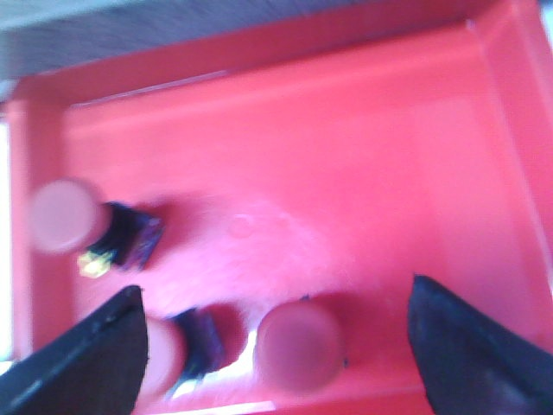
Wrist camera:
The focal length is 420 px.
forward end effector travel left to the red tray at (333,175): 0.16 m
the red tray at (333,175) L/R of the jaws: right
